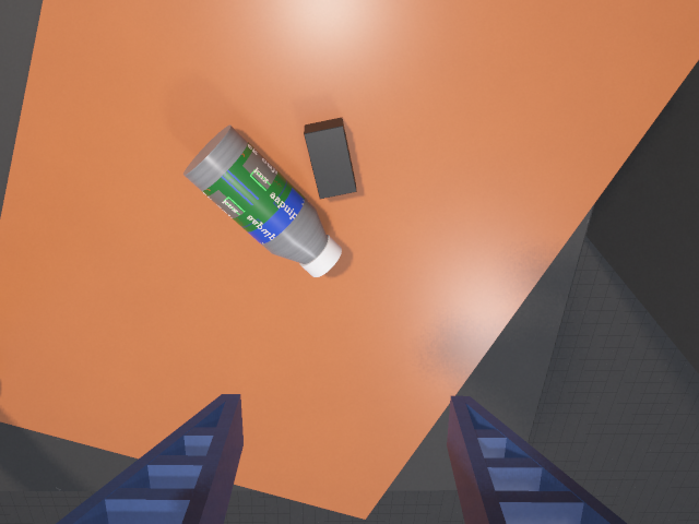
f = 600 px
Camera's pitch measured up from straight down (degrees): 30
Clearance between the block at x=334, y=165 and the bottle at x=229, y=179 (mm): 7
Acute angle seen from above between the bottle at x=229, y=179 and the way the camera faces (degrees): 38
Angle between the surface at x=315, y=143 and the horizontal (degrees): 0
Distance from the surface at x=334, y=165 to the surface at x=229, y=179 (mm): 71
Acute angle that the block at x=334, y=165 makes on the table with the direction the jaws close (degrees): 78
